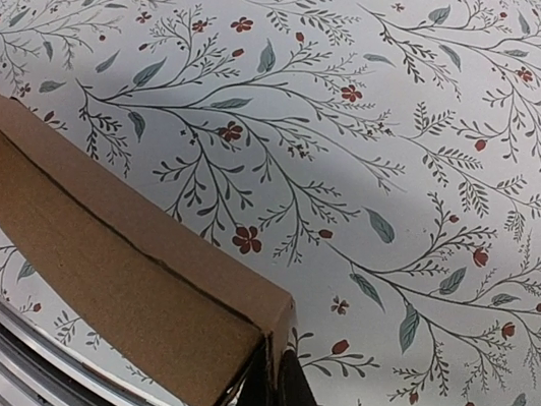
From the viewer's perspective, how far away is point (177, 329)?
0.11 metres

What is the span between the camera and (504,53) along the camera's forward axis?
9.10 inches

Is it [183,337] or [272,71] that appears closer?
[183,337]

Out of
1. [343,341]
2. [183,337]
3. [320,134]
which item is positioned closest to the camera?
[183,337]

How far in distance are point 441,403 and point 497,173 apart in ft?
0.53

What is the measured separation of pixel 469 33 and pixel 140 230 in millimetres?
290

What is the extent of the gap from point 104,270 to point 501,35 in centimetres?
34.0

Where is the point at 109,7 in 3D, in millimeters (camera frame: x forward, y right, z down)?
(271, -155, -185)

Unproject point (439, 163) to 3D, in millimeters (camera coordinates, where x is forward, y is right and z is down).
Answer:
(215, 115, -26)

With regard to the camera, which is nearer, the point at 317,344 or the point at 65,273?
the point at 65,273

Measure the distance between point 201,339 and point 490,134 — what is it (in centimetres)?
23.3

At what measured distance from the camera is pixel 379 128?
22.3 centimetres

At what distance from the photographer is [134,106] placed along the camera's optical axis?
0.24 meters

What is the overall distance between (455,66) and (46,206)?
0.28 m

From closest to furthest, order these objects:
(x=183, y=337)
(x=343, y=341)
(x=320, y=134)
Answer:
(x=183, y=337)
(x=343, y=341)
(x=320, y=134)

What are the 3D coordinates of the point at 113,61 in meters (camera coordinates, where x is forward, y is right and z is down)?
(0.254, -0.132, -0.117)

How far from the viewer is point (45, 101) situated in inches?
9.91

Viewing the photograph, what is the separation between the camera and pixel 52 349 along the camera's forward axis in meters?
0.21

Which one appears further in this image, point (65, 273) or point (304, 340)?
point (304, 340)

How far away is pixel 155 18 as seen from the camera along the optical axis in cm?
26.1

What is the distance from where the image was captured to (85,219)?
12.4 cm

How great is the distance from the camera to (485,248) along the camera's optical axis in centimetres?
20.0

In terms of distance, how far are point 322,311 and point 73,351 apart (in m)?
0.17
